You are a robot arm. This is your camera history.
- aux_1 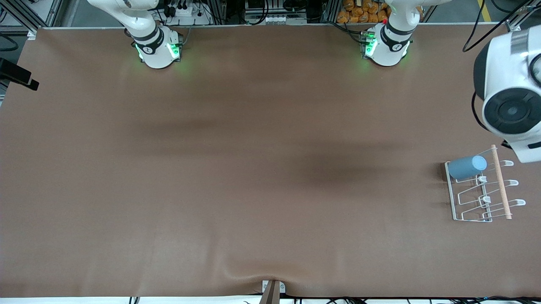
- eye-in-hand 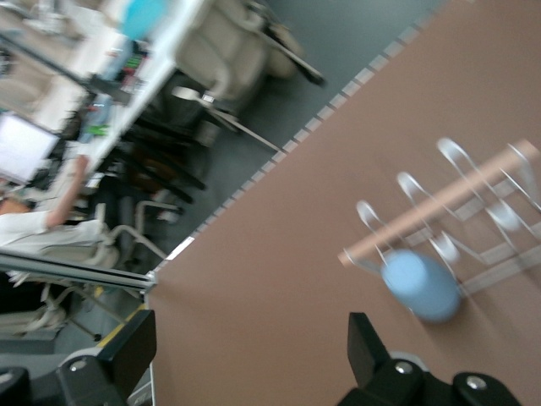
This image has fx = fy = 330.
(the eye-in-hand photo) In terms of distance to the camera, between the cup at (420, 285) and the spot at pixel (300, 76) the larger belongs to the spot at pixel (300, 76).
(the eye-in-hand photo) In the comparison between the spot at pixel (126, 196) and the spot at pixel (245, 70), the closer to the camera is the spot at pixel (245, 70).
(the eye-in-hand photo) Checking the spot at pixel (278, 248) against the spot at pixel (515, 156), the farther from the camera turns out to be the spot at pixel (278, 248).
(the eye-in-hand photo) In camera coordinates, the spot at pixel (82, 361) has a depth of 10.4cm.
